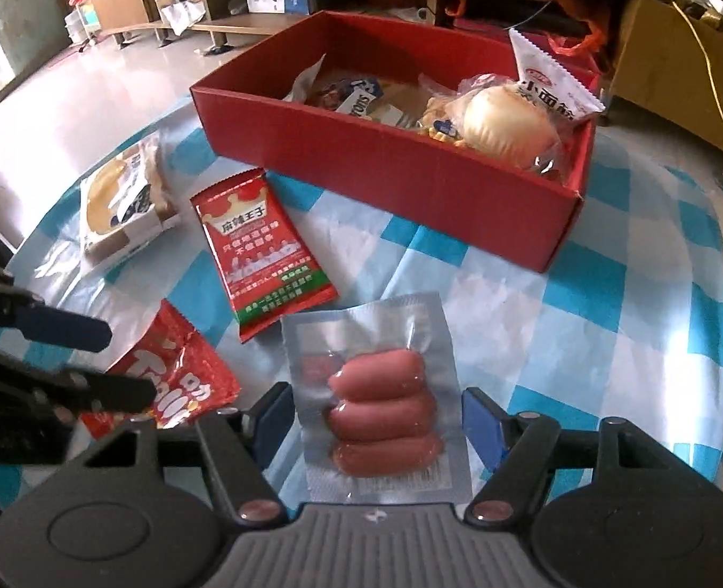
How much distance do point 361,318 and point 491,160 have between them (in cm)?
11.1

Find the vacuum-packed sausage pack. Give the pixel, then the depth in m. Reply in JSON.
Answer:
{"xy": [380, 421], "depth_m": 0.134}

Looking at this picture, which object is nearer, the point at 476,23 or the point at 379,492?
the point at 379,492

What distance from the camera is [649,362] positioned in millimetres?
196

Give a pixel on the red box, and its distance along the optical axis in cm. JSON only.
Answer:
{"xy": [394, 165], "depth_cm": 22.4}

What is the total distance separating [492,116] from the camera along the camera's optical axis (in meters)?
0.22

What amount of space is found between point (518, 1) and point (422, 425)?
2.885 feet

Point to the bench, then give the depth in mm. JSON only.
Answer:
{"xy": [612, 336], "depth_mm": 209}

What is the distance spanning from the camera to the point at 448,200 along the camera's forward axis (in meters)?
0.22

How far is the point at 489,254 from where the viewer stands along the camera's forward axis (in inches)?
9.53

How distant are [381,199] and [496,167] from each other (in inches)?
3.46

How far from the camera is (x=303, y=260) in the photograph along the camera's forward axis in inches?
9.32

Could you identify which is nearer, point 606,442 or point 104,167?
point 606,442

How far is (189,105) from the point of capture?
35.0 centimetres

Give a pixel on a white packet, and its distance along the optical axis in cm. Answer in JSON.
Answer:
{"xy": [553, 77], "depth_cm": 20.1}

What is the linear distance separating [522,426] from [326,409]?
7.3 centimetres

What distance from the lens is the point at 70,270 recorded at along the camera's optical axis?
0.27 metres

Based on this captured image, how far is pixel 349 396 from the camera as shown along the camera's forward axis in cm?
13.9

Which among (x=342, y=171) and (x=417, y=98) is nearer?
(x=342, y=171)

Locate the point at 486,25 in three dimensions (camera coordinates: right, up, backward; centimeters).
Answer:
(25.4, 56.0, -66.0)

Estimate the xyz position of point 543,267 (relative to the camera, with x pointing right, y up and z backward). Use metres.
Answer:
(0.111, 0.017, -0.225)
